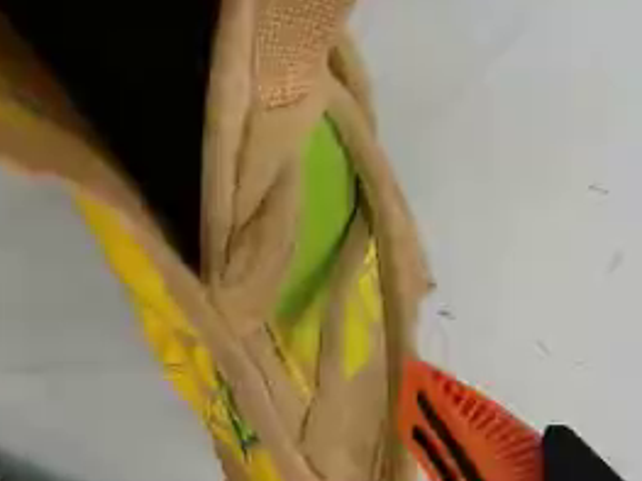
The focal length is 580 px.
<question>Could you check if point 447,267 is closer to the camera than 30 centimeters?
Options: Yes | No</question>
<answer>No</answer>
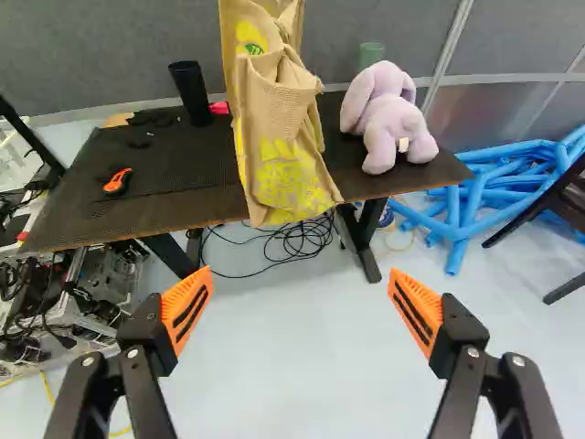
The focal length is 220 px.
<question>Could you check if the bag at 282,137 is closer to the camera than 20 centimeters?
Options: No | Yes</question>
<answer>No</answer>
